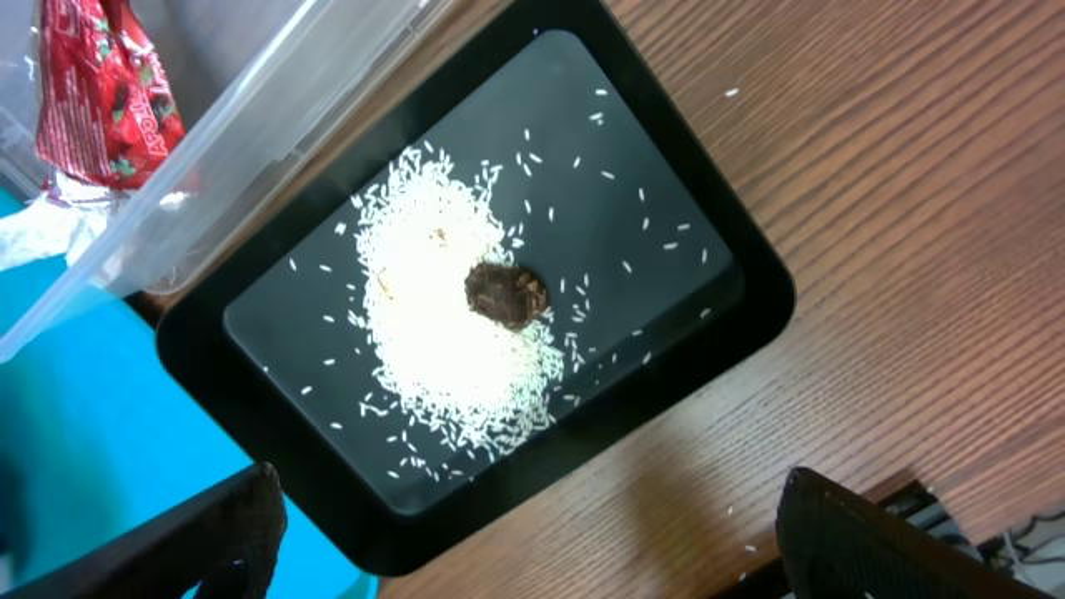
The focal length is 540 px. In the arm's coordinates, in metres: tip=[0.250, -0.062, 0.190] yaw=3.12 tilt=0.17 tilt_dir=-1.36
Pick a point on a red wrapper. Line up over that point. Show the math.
Red wrapper: at (108, 125)
Where the gripper would land: (544, 266)
Gap right in the image ≈ -0.187 m
Gap up in the image ≈ 0.069 m
Image right, in the arm's axes = (cos(yaw), sin(yaw)) = (cos(3.12), sin(3.12)) = (-1.000, 0.022)
Image up, in the arm's axes = (-sin(yaw), cos(yaw)) = (-0.022, -1.000)
Move = gap right × image right + gap up × image up = -0.187 × (-1.000, 0.022) + 0.069 × (-0.022, -1.000) = (0.185, -0.073) m
Target = tip + move = (0.250, -0.062) + (0.185, -0.073) = (0.435, -0.135) m
Length of the move = √(0.185² + (-0.073)²) = 0.199 m
Lined up already (within 0.02 m)? 0.199 ≥ 0.02, so no
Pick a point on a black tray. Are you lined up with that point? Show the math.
Black tray: at (708, 305)
Where the gripper would land: (544, 266)
Gap right in the image ≈ 0.086 m
Gap up in the image ≈ -0.019 m
Image right, in the arm's axes = (cos(yaw), sin(yaw)) = (cos(3.12), sin(3.12)) = (-1.000, 0.022)
Image up, in the arm's axes = (-sin(yaw), cos(yaw)) = (-0.022, -1.000)
Move = gap right × image right + gap up × image up = 0.086 × (-1.000, 0.022) + (-0.019) × (-0.022, -1.000) = (-0.086, 0.021) m
Target = tip + move = (0.250, -0.062) + (-0.086, 0.021) = (0.164, -0.041) m
Length of the move = √((-0.086)² + 0.021²) = 0.089 m
Lined up (within 0.02 m)? 0.089 ≥ 0.02, so no
